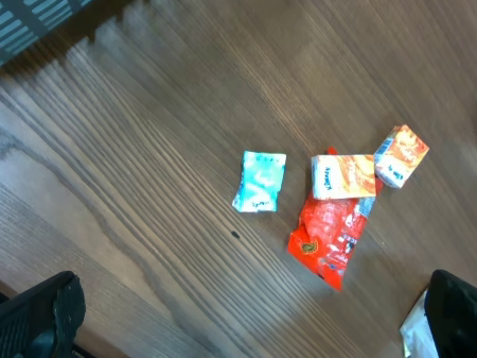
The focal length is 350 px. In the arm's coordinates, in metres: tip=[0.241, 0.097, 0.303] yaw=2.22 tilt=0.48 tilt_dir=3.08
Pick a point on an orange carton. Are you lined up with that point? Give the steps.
Orange carton: pixel (399, 155)
Going straight down, the gripper lands at: (164, 169)
Gap right in the image: about 0.308 m
Gap up in the image: about 0.015 m
Image right, in the arm's axes = (cos(yaw), sin(yaw)) = (cos(2.22), sin(2.22)) = (-0.605, 0.797)
Image up, in the arm's axes = (-sin(yaw), cos(yaw)) = (-0.797, -0.605)
Move = gap right * image right + gap up * image up = 0.308 * (-0.605, 0.797) + 0.015 * (-0.797, -0.605) = (-0.198, 0.236) m
Goal = tip + move = (0.241, 0.097) + (-0.198, 0.236) = (0.043, 0.333) m
Distance to move = sqrt((-0.198)^2 + 0.236^2) = 0.308 m
Lined up (within 0.02 m)? 0.308 >= 0.02, so no
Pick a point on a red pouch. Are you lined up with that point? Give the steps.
Red pouch: pixel (325, 235)
Going straight down, the gripper lands at: (164, 169)
Gap right in the image: about 0.193 m
Gap up in the image: about -0.084 m
Image right, in the arm's axes = (cos(yaw), sin(yaw)) = (cos(2.22), sin(2.22)) = (-0.605, 0.797)
Image up, in the arm's axes = (-sin(yaw), cos(yaw)) = (-0.797, -0.605)
Move = gap right * image right + gap up * image up = 0.193 * (-0.605, 0.797) + (-0.084) * (-0.797, -0.605) = (-0.050, 0.205) m
Goal = tip + move = (0.241, 0.097) + (-0.050, 0.205) = (0.191, 0.302) m
Distance to move = sqrt((-0.050)^2 + 0.205^2) = 0.211 m
Lined up (within 0.02 m)? 0.211 >= 0.02, so no
